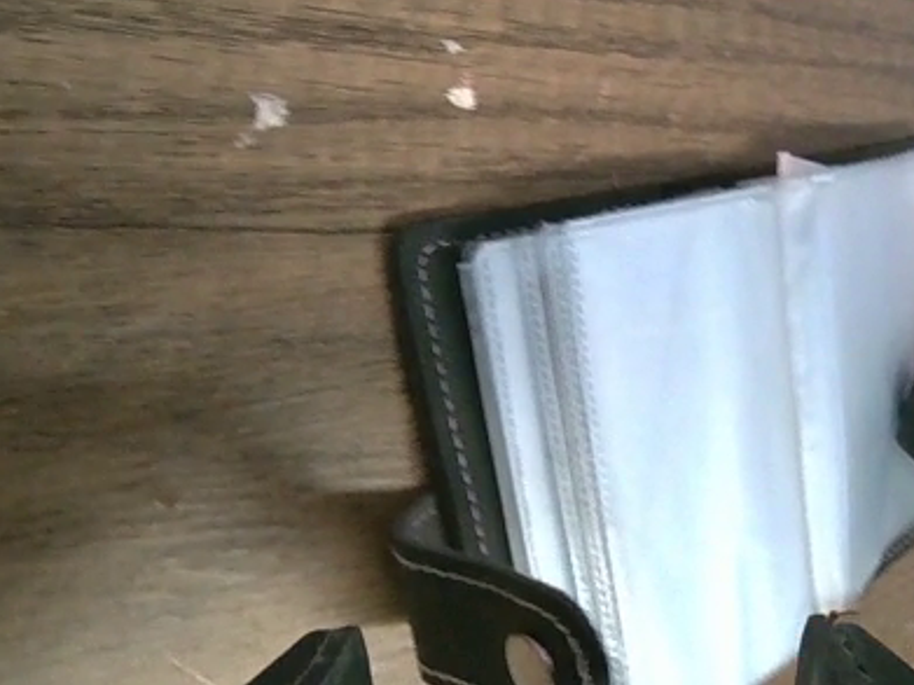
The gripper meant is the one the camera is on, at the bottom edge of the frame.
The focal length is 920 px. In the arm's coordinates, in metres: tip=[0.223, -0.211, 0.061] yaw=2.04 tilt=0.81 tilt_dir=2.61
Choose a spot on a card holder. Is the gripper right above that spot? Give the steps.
Card holder: pixel (468, 613)
Where the gripper would land: (340, 574)
Error right in the picture ≈ 0.006 m
Error up in the picture ≈ -0.002 m
Picture right, in the arm's axes = (cos(yaw), sin(yaw)) = (cos(2.04), sin(2.04)) = (-0.452, 0.892)
Picture up, in the arm's axes = (-sin(yaw), cos(yaw)) = (-0.892, -0.452)
Move = error right × picture right + error up × picture up = 0.006 × (-0.452, 0.892) + (-0.002) × (-0.892, -0.452) = (-0.001, 0.006) m
Target = tip + move = (0.223, -0.211) + (-0.001, 0.006) = (0.222, -0.205) m
Distance to move = √((-0.001)² + 0.006²) = 0.006 m
Lined up (within 0.02 m)? 0.006 < 0.02, so yes
